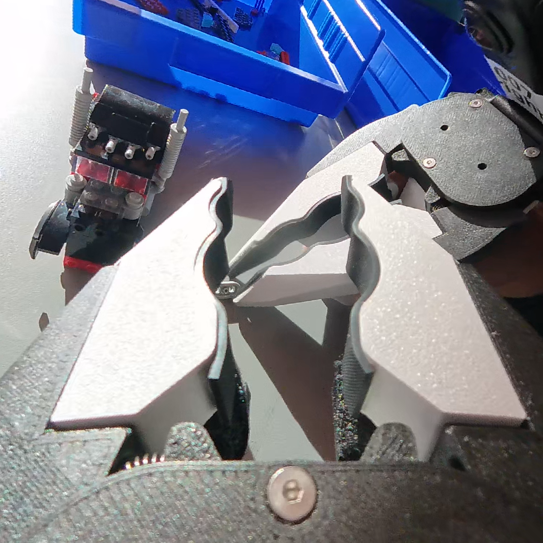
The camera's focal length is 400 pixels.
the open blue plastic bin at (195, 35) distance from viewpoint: 10.1 inches.
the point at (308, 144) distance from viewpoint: 13.3 inches.
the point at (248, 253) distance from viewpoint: 8.0 inches.
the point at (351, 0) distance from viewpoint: 12.6 inches.
